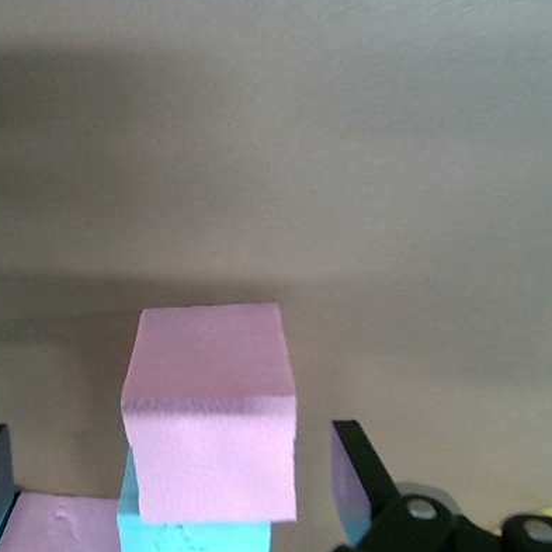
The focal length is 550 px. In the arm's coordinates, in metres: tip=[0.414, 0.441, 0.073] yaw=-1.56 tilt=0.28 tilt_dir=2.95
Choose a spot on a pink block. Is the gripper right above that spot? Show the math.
Pink block: pixel (211, 412)
Going straight down, the gripper lands at: (178, 389)
Gap right in the picture: about 0.011 m
Gap up in the picture: about -0.004 m
Picture right, in the arm's axes = (cos(yaw), sin(yaw)) = (cos(-1.56), sin(-1.56)) = (0.011, -1.000)
Picture up, in the arm's axes = (-sin(yaw), cos(yaw)) = (1.000, 0.011)
Move = gap right * picture right + gap up * picture up = 0.011 * (0.011, -1.000) + (-0.004) * (1.000, 0.011) = (-0.004, -0.011) m
New position = tip + move = (0.414, 0.441) + (-0.004, -0.011) = (0.410, 0.430) m
Length of the move = sqrt((-0.004)^2 + (-0.011)^2) = 0.012 m
Lined up (within 0.02 m)? 0.012 < 0.02, so yes
